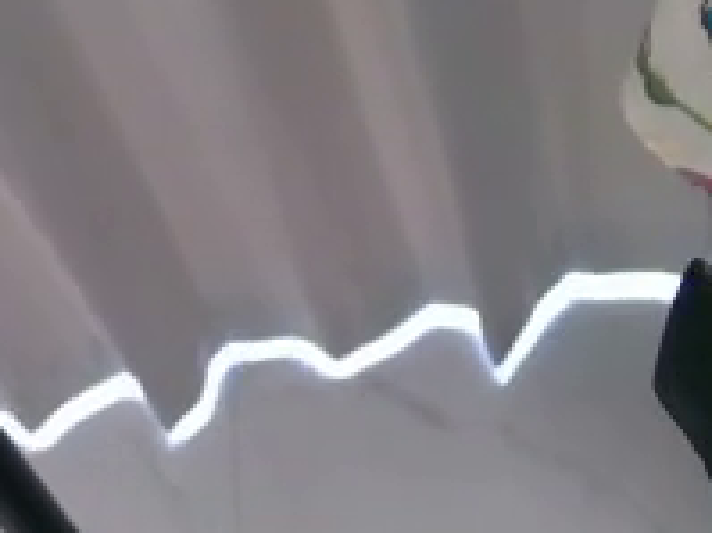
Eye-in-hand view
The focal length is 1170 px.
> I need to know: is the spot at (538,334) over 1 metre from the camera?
yes
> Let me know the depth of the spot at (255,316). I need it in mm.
1275 millimetres
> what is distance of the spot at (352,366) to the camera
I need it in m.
1.304 metres
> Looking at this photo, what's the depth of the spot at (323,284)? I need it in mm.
1234 millimetres
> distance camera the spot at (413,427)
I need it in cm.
125.3 centimetres
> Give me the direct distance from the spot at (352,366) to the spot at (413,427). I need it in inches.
4.0 inches
